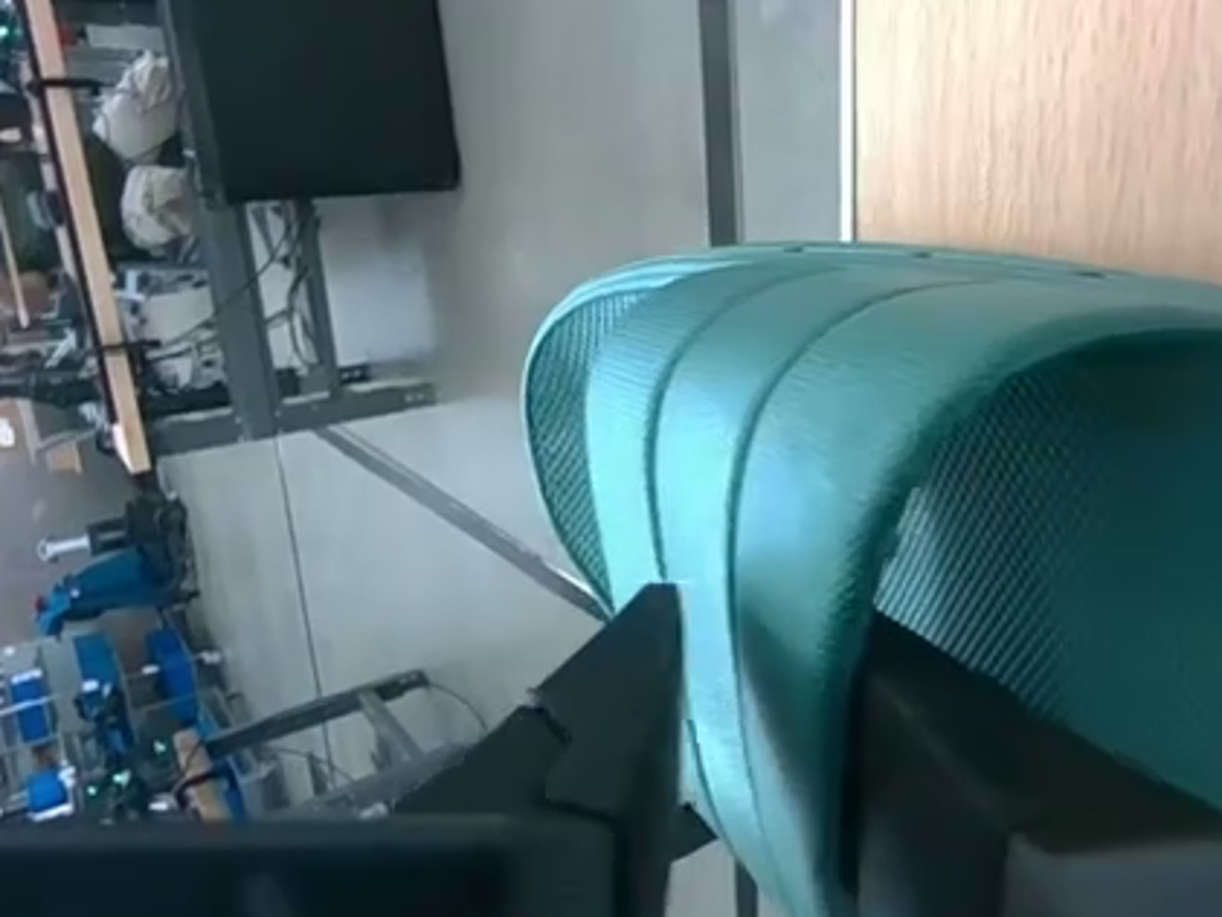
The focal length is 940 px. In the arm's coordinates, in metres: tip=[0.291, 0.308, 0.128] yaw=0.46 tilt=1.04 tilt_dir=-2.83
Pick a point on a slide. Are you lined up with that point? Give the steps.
Slide: pixel (1116, 538)
Spot straight below the gripper: (926, 582)
Gap right in the picture: about 0.020 m
Gap up in the picture: about 0.010 m
Picture right, in the arm's axes = (cos(yaw), sin(yaw)) = (cos(0.46), sin(0.46)) = (0.896, 0.444)
Picture up, in the arm's axes = (-sin(yaw), cos(yaw)) = (-0.444, 0.896)
Move = gap right * picture right + gap up * picture up = 0.020 * (0.896, 0.444) + 0.010 * (-0.444, 0.896) = (0.013, 0.018) m
Goal = tip + move = (0.291, 0.308) + (0.013, 0.018) = (0.304, 0.326) m
Distance to move = sqrt(0.013^2 + 0.018^2) = 0.022 m
Lined up (within 0.02 m)? 0.022 >= 0.02, so no
